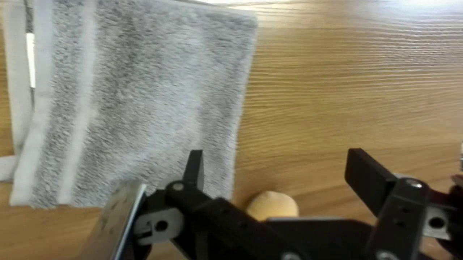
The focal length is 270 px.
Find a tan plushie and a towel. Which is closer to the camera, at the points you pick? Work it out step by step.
Tan plushie: pixel (272, 205), depth ≈ 26.7 cm
Towel: pixel (143, 60), depth ≈ 22.2 cm
Comparison: 22.2 < 26.7
Answer: towel
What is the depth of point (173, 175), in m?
0.246
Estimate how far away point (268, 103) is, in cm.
26.2
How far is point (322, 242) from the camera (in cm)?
8.5
